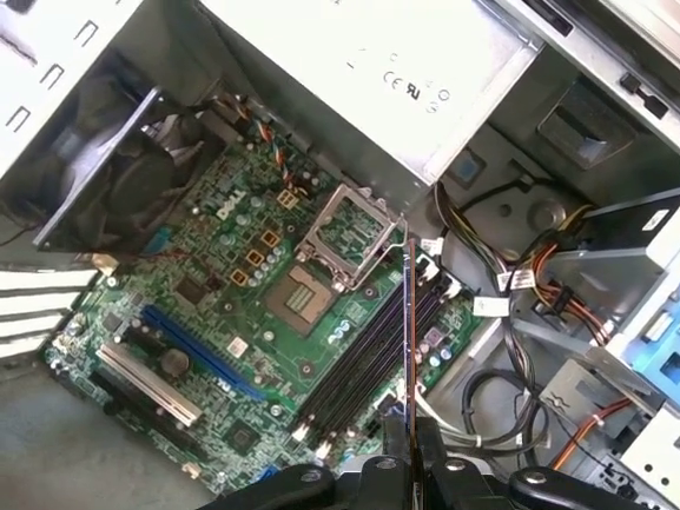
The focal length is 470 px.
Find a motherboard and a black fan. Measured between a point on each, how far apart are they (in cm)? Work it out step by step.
Motherboard: at (242, 344), depth ~ 34.8 cm
Black fan: at (103, 179), depth ~ 21.6 cm
Offset across the image ~ 9.7 cm
Depth offset = 34.8 - 21.6 = 13.2 cm
Total distance = sqrt(offset across the image**2 + depth offset**2) = sqrt(9.7**2 + 13.2**2) = 16.4 cm
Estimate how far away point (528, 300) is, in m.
0.355
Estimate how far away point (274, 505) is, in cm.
9.4
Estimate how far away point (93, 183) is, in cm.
20.9
